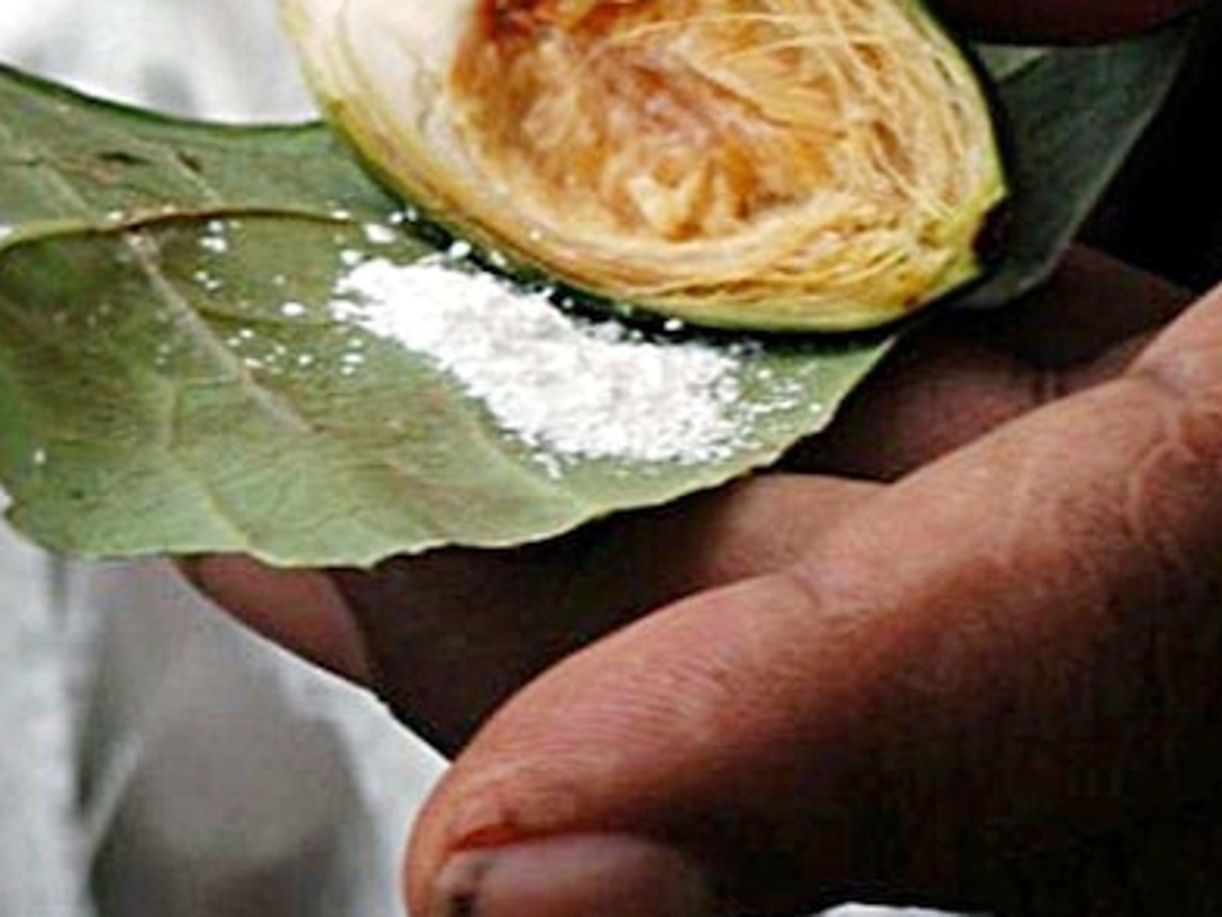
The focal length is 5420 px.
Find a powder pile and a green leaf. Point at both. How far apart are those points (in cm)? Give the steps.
Powder pile: at (553, 363), depth: about 32.5 cm
Green leaf: at (269, 347), depth: about 32.4 cm
Difference across the image: about 1.7 cm
Depth difference = 32.5 - 32.4 = 0.1 cm
Total distance = sqrt(difference across the image^2 + depth difference^2) = sqrt(1.7^2 + 0.1^2) = 1.7 cm
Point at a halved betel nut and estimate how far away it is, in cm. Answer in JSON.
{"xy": [649, 85], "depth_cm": 34.9}
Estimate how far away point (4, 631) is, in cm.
37.4
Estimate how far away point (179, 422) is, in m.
0.32
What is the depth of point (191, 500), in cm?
31.4
